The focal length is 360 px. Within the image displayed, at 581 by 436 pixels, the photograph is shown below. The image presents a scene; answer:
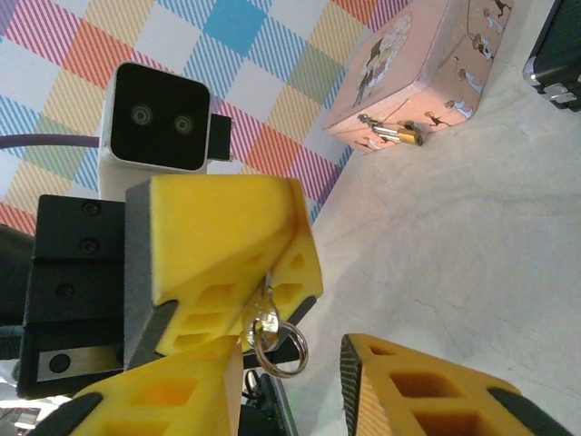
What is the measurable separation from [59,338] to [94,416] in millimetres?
79

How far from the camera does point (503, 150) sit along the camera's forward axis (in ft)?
1.151

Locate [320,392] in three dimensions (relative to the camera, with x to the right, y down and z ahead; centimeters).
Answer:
(4.3, 21.6, 44.2)

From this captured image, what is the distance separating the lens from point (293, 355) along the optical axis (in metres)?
0.154

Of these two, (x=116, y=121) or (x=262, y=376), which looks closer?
(x=116, y=121)

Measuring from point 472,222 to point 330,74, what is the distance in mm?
475

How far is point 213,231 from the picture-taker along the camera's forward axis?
83 millimetres

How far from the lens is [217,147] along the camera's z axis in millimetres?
174

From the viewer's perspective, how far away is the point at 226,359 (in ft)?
0.247

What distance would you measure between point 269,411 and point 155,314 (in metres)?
0.496

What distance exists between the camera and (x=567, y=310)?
0.792ft

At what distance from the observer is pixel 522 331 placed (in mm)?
261

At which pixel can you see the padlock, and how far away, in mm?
(399, 133), 476 mm

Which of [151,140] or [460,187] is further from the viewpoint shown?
[460,187]

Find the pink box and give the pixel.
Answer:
(428, 64)

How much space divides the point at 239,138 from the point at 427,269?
1.493ft

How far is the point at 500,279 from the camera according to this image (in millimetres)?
294

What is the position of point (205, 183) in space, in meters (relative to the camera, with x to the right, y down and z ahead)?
(-0.020, -0.009, 0.087)

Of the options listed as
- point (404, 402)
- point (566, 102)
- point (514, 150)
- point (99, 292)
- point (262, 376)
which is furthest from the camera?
point (262, 376)

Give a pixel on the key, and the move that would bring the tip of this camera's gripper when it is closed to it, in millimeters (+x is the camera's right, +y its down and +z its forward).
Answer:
[265, 320], offset (-7, -8, 2)
